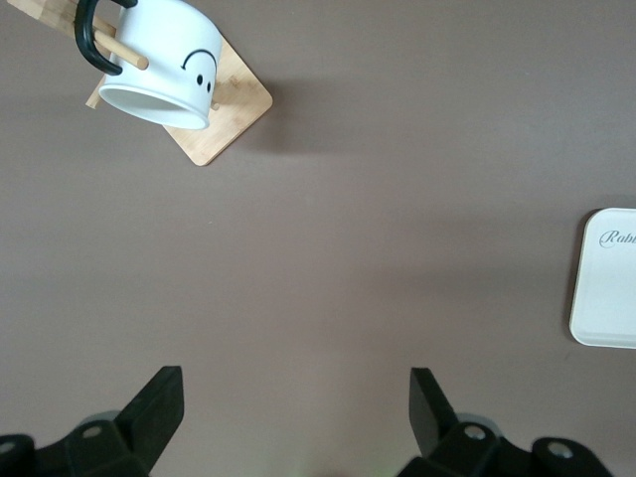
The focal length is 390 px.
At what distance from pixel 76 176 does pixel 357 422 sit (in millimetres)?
639

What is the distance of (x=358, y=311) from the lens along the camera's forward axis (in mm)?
641

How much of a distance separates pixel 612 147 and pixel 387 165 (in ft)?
1.10

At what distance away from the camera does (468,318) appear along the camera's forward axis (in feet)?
2.07

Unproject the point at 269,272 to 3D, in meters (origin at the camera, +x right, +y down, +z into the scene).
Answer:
(-0.085, 0.050, 0.641)

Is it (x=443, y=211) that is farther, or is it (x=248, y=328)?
(x=248, y=328)

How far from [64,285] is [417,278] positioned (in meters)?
0.61

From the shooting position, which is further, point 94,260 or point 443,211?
point 94,260

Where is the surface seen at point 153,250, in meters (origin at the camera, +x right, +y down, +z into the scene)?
(-0.284, 0.014, 0.649)

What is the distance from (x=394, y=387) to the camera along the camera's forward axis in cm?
66.0

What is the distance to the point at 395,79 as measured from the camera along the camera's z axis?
0.58m

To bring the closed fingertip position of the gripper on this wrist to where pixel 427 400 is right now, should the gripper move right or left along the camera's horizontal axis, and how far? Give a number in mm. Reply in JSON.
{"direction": "right", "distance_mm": 45}

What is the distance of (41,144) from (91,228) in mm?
157

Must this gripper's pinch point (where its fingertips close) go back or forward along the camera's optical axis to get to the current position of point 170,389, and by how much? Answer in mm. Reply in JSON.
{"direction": "back", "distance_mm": 26}

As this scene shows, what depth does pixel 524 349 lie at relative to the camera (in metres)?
0.63

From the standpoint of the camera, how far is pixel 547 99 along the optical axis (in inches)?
22.25

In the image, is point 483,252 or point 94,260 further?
point 94,260

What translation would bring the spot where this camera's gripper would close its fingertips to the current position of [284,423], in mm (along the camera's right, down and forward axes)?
(-55, 262, 522)

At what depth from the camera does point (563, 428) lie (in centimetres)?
65.0

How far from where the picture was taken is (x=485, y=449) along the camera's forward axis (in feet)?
0.32

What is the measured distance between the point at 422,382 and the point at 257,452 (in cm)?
67.5

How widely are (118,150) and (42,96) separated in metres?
0.15

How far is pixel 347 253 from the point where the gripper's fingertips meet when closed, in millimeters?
467

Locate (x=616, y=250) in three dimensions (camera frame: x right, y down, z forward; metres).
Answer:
(0.456, 0.013, 0.589)

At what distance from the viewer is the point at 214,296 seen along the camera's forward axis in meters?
0.66
